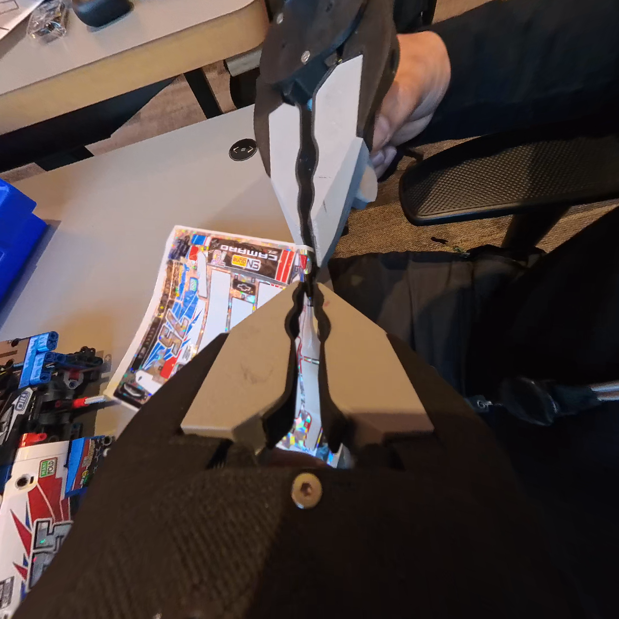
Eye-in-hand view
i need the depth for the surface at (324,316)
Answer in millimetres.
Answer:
105 millimetres.
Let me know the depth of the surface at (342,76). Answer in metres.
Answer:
0.131 metres.
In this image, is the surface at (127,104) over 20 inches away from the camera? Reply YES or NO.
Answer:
NO.
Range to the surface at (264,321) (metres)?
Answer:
0.101 metres.
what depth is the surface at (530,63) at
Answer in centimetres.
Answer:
18.4 centimetres.
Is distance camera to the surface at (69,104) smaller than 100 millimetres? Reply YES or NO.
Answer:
NO.
